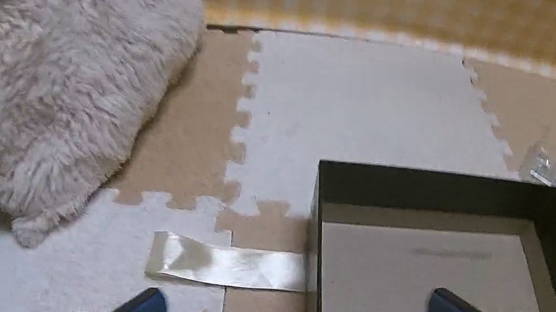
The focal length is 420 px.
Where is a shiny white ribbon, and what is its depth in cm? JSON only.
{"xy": [182, 258], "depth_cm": 28.9}
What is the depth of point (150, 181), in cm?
34.3
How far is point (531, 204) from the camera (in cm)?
30.4
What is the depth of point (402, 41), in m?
0.532
